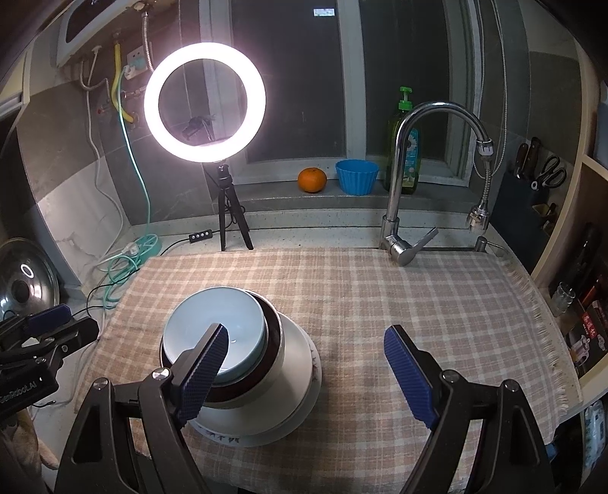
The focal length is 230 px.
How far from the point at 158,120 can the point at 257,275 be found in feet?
1.316

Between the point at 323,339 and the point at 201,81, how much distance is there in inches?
26.66

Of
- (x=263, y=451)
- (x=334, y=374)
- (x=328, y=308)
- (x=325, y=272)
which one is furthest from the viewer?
(x=325, y=272)

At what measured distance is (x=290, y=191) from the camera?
616 millimetres

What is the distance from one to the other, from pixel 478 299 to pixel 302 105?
63.6 centimetres

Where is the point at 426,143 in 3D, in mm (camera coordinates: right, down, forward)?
(394, -387, 613)

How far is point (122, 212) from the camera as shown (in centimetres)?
61.4

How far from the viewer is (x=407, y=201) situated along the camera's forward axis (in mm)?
567

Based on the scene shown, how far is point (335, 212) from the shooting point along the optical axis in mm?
600

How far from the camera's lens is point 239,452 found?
21.6 centimetres

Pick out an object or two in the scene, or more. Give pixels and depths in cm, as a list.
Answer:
- faucet [396,171]: 37.2 cm
- white bowl [292,361]: 26.3 cm

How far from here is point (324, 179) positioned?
0.574 metres

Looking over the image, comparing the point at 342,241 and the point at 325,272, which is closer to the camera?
the point at 325,272

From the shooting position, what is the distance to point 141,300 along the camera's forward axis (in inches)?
16.33

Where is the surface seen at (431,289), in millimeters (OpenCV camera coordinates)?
(236, 49, 391)

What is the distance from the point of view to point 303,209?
0.605 metres

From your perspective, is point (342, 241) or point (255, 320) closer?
point (255, 320)

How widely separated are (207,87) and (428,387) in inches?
29.03
